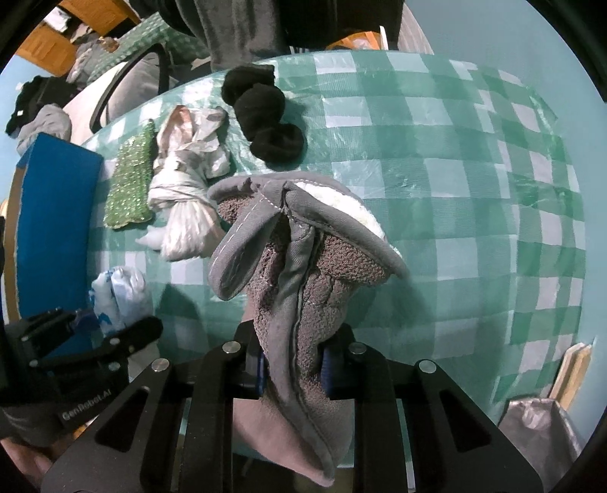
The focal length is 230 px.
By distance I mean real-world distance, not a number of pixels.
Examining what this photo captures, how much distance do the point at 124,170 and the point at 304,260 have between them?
0.230 meters

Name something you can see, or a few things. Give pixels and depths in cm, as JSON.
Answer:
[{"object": "grey fleece mitten", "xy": [299, 265], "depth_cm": 7.9}]

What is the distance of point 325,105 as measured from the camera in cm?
16.3

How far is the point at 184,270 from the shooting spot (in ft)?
0.591

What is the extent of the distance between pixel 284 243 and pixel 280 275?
0.037ft

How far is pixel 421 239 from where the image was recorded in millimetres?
144

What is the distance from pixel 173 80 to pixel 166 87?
0.739 m

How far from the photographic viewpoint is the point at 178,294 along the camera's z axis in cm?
18.1

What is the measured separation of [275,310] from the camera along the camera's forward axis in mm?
82

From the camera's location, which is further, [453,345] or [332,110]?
[332,110]

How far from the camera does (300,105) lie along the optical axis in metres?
0.167

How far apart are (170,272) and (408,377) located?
0.624 feet

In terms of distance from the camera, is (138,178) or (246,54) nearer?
(138,178)

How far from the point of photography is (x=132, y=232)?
19.7cm

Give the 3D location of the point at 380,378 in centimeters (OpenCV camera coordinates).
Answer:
(2.7, 4.2, 6.2)

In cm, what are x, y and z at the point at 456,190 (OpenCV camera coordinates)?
(11.9, -4.0, 13.9)

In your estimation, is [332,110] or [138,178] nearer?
[332,110]

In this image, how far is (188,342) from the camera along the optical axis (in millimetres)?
177
